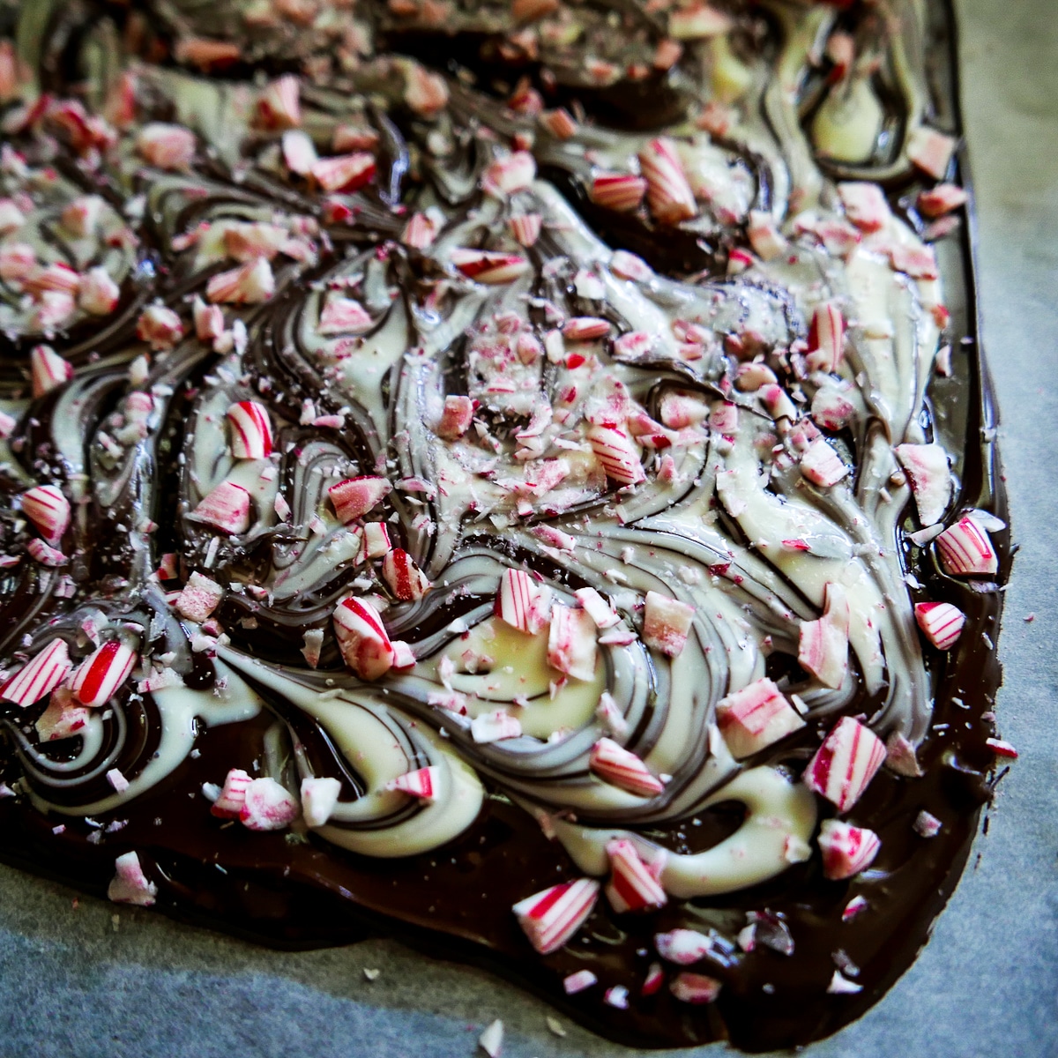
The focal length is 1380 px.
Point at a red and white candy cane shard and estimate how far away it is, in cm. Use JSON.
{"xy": [827, 639], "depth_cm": 20.6}
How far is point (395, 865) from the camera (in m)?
0.201
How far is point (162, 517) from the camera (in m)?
0.229
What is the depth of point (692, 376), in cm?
23.1
